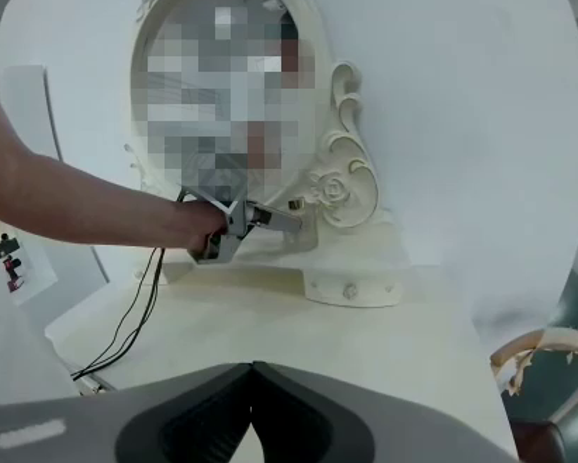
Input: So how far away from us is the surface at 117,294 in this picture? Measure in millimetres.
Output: 484 millimetres
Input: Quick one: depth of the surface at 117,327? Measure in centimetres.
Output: 34.9 centimetres
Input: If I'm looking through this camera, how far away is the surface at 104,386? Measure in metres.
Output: 0.206 metres
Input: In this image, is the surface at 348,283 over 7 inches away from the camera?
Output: yes
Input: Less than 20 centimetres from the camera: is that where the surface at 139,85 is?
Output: no
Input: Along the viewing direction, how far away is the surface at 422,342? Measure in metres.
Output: 0.269 metres
